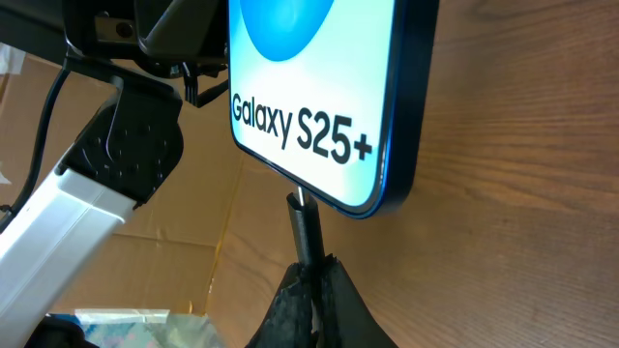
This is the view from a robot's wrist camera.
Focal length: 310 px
If you measured straight from the thin black charger near (x=305, y=232) to the spot at pixel (x=271, y=110) with a ruler, what would you get? A rough figure will do.
3 centimeters
How far is the spot at pixel (x=159, y=87) from me, looking through this camera? A rough figure will do.
20 centimeters
Is the thin black charger near (x=305, y=232) less than 20 centimeters out from the lens? Reply YES or NO.
YES
Which one is more distant from the lens: the spot at pixel (x=480, y=77) or the spot at pixel (x=151, y=18)?
the spot at pixel (x=480, y=77)
Given 20 centimeters, is the spot at pixel (x=271, y=110) nearer the camera than that? Reply YES or NO.
YES
i need the depth for the spot at pixel (x=445, y=275)
A rough figure will do.
35 centimeters
farther from camera: the spot at pixel (x=106, y=283) or the spot at pixel (x=243, y=118)?
the spot at pixel (x=106, y=283)
